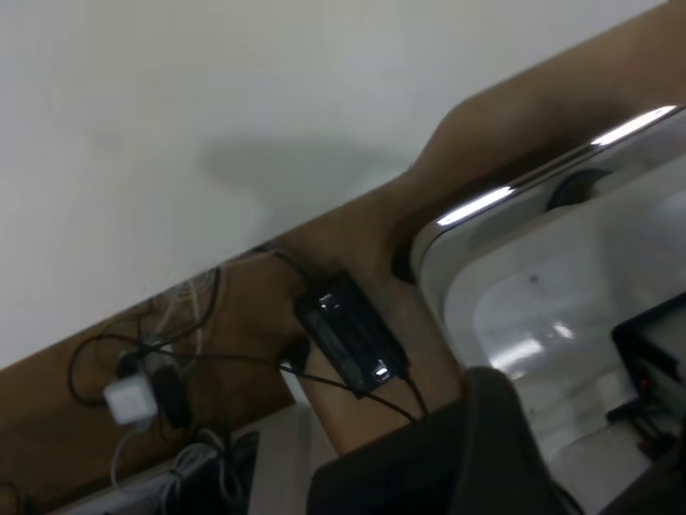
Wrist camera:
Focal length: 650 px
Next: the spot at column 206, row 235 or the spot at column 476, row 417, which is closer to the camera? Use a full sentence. Weighing the spot at column 206, row 235 against the spot at column 476, row 417 for camera distance, the nearer is the spot at column 476, row 417.
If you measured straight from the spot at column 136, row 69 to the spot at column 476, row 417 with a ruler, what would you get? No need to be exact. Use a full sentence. The estimated distance from the spot at column 476, row 417 to the spot at column 136, row 69 is 0.37 m.
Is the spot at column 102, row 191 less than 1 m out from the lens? yes
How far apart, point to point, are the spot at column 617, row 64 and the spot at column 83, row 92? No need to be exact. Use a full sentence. The direct distance between the spot at column 617, row 64 and the spot at column 83, row 92 works out to 0.36 m.
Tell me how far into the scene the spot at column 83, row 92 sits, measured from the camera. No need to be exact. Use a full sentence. The camera is separated from the spot at column 83, row 92 by 0.41 m.
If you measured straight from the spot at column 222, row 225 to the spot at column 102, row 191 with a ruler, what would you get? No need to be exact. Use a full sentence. As the crow flies, the spot at column 222, row 225 to the spot at column 102, row 191 is 0.08 m.
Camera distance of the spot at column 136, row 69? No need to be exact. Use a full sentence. The distance between the camera and the spot at column 136, row 69 comes out to 0.41 m.
